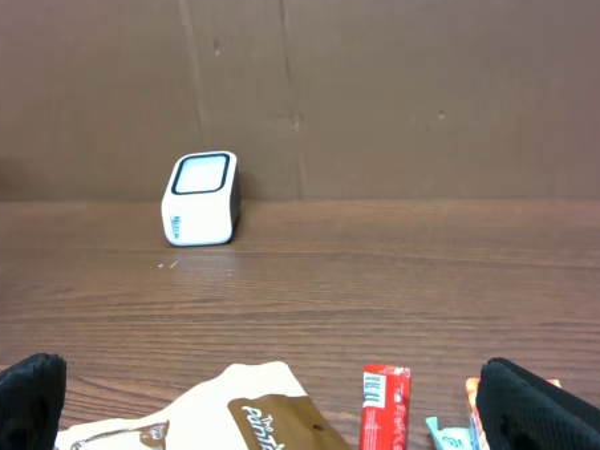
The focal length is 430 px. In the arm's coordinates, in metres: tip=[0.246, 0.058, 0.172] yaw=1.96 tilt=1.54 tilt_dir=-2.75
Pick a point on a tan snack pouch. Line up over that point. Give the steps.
Tan snack pouch: pixel (246, 416)
Where the gripper would land: below the image
Gap right in the image ≈ -0.038 m
Gap up in the image ≈ 0.121 m
Image right, in the arm's axes = (cos(yaw), sin(yaw)) = (cos(1.96), sin(1.96)) = (-0.379, 0.925)
Image up, in the arm's axes = (-sin(yaw), cos(yaw)) = (-0.925, -0.379)
Move = gap right × image right + gap up × image up = -0.038 × (-0.379, 0.925) + 0.121 × (-0.925, -0.379) = (-0.098, -0.081) m
Target = tip + move = (0.246, 0.058) + (-0.098, -0.081) = (0.148, -0.023) m
Length of the move = √((-0.098)² + (-0.081)²) = 0.127 m
Lined up before moving (within 0.02 m)? 0.127 ≥ 0.02, so no
